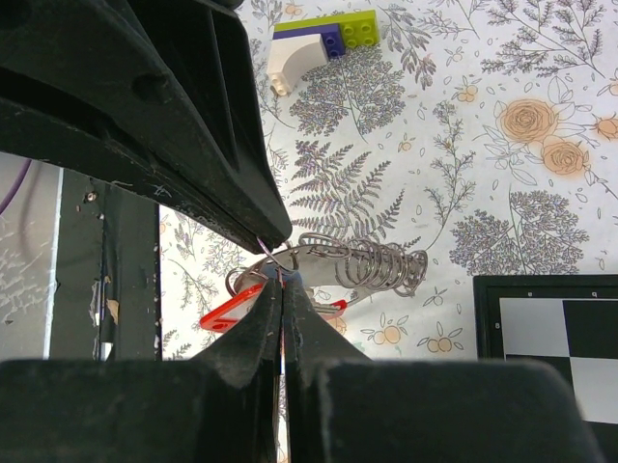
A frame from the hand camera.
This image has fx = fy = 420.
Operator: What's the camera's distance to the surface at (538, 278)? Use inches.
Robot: 10.9
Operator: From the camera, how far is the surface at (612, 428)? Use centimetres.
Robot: 24.2
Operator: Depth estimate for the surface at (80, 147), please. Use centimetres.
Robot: 10.0
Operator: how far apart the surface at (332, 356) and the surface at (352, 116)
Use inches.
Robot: 12.9
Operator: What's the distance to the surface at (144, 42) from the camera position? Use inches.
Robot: 3.3
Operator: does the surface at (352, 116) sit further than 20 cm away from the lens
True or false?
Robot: True
